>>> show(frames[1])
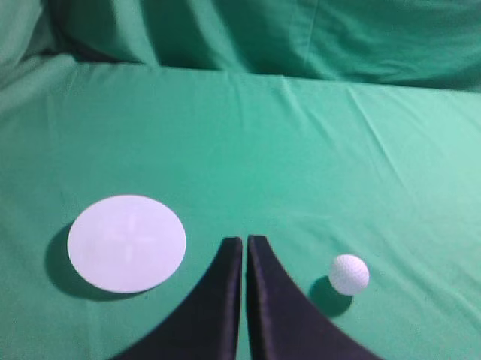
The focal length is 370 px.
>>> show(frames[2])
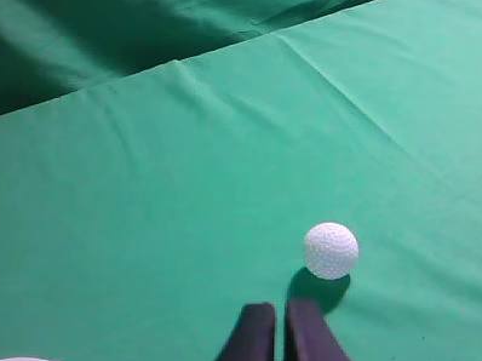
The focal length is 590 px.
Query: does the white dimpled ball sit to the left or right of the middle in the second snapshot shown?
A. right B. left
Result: A
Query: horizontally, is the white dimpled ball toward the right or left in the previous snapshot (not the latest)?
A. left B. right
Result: B
